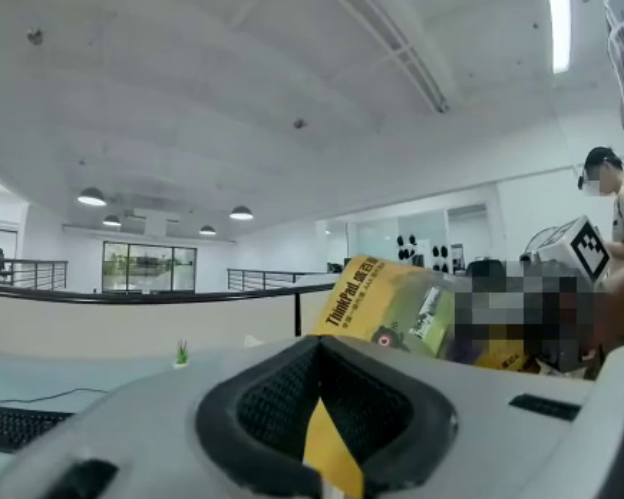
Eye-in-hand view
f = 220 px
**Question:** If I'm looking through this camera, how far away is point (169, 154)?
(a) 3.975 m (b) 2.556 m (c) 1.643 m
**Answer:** a

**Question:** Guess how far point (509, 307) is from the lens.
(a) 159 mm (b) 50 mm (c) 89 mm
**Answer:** a

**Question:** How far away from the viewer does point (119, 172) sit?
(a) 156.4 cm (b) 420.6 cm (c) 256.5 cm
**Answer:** b

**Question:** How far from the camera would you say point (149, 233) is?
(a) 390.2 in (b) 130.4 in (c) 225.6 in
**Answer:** c

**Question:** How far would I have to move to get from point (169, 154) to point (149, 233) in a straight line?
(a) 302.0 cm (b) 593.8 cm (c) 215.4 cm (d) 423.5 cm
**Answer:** a

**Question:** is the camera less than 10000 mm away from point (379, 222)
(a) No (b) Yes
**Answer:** b

